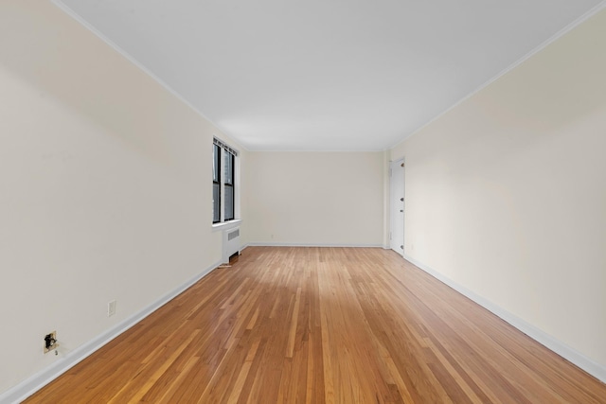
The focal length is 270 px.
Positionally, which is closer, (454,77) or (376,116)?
(454,77)

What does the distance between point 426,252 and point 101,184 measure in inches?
179

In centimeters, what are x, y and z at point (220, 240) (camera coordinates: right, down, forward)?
(-150, 70, 489)

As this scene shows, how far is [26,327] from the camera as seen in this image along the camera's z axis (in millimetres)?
1609

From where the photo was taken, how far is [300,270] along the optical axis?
4684 millimetres

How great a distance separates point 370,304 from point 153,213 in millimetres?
2605

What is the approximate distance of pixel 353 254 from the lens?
6.04m

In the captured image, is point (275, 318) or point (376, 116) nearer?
point (275, 318)

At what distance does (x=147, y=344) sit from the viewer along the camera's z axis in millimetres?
2205

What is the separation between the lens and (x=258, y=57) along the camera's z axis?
2.48 m

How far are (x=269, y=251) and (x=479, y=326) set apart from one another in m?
4.59

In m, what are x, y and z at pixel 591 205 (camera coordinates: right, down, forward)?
(2.05, 0.03, 1.93)

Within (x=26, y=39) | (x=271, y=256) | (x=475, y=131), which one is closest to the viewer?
(x=26, y=39)

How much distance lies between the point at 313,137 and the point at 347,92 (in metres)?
2.38

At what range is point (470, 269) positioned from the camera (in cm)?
332

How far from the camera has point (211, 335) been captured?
2.37 m

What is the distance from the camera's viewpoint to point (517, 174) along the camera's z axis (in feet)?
8.45

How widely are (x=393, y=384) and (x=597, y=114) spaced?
232 cm

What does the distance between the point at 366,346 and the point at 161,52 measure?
3.09 metres

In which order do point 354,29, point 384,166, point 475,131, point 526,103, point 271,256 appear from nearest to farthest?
point 354,29 < point 526,103 < point 475,131 < point 271,256 < point 384,166

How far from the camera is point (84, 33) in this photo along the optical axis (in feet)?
6.57

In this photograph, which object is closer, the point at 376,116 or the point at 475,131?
the point at 475,131

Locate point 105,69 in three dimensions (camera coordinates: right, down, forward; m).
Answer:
(-1.60, -1.08, 2.20)
